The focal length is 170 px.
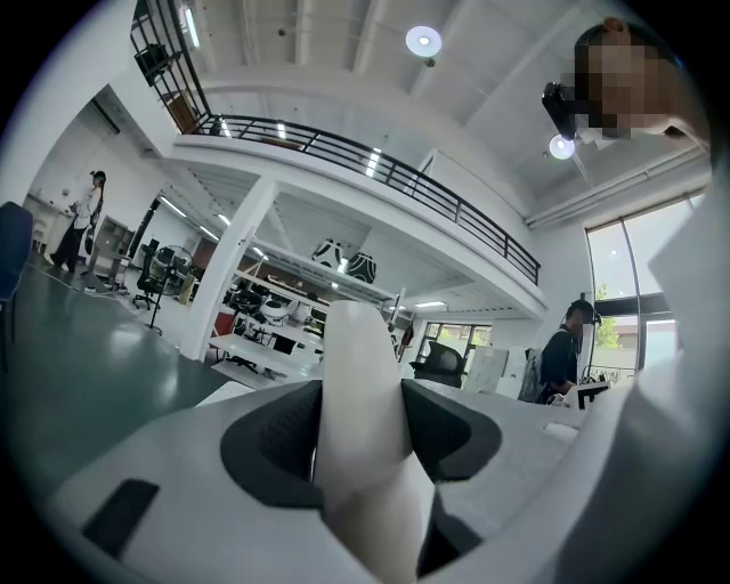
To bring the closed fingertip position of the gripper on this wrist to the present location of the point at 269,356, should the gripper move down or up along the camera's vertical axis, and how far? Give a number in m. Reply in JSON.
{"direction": "down", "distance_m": 0.756}

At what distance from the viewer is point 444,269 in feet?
9.796

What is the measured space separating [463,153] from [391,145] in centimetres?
234.2

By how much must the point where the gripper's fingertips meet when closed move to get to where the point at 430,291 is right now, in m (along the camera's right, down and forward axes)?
(1.583, -0.082, 3.720)

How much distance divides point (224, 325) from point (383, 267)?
126.31 inches

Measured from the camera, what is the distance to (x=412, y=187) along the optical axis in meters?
2.389

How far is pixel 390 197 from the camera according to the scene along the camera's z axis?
1.956 m

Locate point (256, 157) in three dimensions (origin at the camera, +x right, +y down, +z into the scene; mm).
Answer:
(-1434, -1829, 1747)

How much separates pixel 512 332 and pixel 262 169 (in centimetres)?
520.1

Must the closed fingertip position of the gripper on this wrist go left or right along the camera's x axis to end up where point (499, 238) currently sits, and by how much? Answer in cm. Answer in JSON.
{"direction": "right", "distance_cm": 256.0}

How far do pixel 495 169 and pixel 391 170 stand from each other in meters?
2.874

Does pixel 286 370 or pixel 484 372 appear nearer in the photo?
pixel 286 370

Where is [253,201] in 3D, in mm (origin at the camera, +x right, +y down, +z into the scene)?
(-1282, -1085, 1698)

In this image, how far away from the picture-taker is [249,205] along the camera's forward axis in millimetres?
1681

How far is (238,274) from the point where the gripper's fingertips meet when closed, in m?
2.152

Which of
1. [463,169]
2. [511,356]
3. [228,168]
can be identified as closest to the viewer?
[228,168]

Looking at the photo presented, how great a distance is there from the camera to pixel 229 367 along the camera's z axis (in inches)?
79.24

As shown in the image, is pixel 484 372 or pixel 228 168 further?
pixel 484 372

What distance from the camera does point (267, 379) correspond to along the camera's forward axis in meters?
2.321

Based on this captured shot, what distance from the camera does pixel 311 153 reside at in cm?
209.3

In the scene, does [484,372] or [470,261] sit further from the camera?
[484,372]

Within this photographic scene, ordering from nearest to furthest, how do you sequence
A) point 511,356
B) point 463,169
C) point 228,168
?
point 228,168 < point 511,356 < point 463,169

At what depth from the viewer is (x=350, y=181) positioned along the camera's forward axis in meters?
1.880

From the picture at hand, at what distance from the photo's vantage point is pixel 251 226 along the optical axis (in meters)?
1.760

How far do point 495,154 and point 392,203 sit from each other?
377.8 cm

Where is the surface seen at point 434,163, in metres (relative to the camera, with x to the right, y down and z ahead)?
(1.410, -2.538, 2.760)

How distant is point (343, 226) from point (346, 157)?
1.134 meters
